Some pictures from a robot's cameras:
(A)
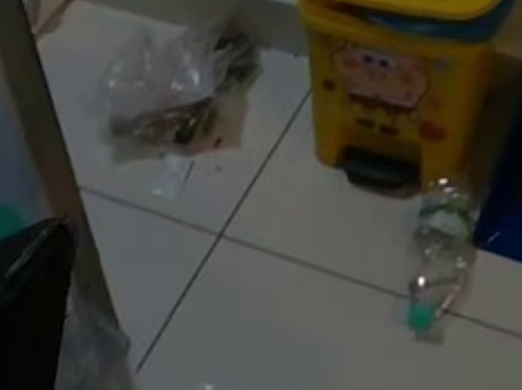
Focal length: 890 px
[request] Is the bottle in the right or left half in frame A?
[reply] Right
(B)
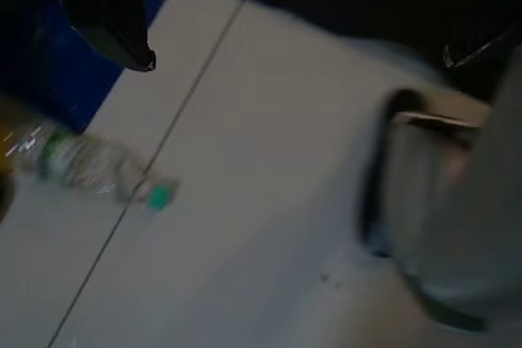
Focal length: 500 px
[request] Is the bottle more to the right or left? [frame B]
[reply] Left
